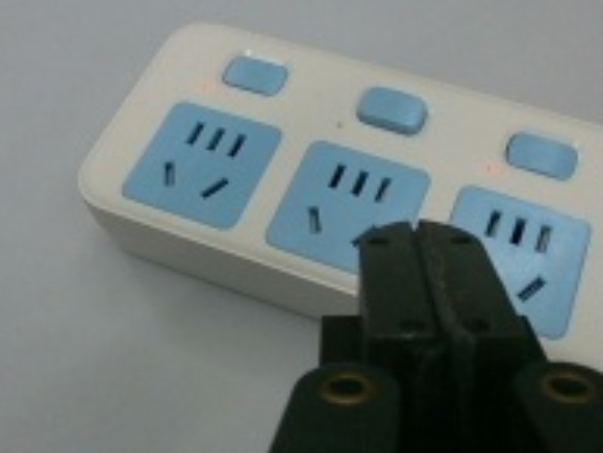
<question>What's the depth of the spot at x=501, y=210 in this frame?
[A] 17.0 cm
[B] 29.8 cm</question>
<answer>A</answer>
<question>Work out how far the spot at x=495, y=451 is from the camera's viewpoint.
[A] 7.7 cm
[B] 14.4 cm</question>
<answer>A</answer>
<question>Find the distance between the spot at x=139, y=148 and the camera.
[A] 46.0 cm
[B] 19.2 cm
[C] 71.3 cm
[D] 29.7 cm</question>
<answer>B</answer>
<question>From where the camera sits, does the spot at x=395, y=301 lie nearer than the spot at x=320, y=76?
[A] Yes
[B] No</question>
<answer>A</answer>
